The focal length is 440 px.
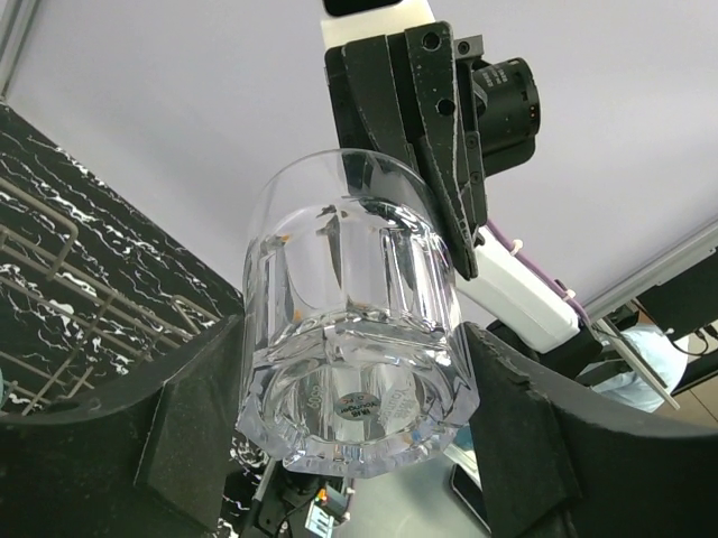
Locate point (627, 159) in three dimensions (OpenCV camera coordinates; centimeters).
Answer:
(41.9, -17.8, 67.9)

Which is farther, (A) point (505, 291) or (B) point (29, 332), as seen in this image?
(B) point (29, 332)

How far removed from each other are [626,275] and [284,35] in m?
0.701

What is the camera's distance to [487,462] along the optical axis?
11.9 cm

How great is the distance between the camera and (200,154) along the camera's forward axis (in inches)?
30.01

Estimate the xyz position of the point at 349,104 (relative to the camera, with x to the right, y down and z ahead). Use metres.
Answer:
(-0.005, -0.082, 0.212)

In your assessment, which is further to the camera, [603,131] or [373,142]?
[603,131]

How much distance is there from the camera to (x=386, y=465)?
0.132 meters

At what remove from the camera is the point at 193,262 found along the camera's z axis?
78.6 cm

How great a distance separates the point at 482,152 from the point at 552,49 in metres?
0.437

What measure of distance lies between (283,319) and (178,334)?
0.606 metres

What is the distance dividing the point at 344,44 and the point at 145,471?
20.8 centimetres

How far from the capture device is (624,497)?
0.061m

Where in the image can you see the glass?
[353,337]

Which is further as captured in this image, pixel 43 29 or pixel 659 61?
pixel 43 29

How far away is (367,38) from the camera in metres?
0.204

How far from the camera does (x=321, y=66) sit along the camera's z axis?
2.212 ft

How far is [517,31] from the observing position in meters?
0.618
